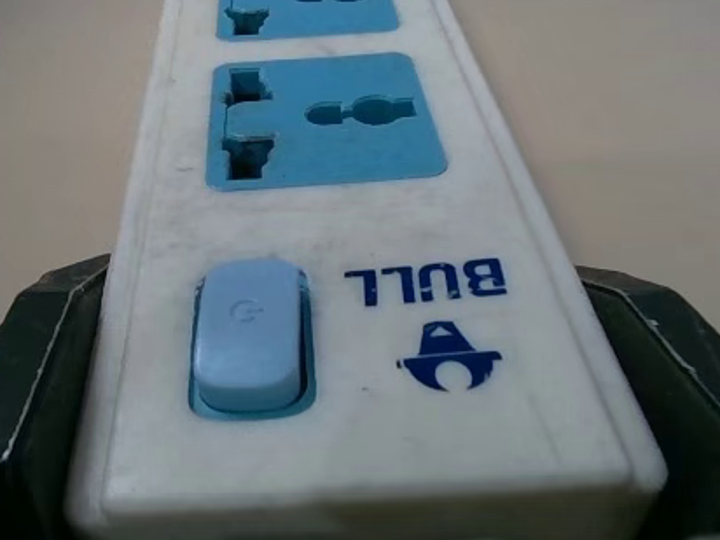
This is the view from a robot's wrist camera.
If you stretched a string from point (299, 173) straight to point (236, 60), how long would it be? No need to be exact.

Around 3 cm.

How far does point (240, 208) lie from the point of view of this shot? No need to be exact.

Around 8 cm.

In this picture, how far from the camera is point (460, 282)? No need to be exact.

Around 8 cm.

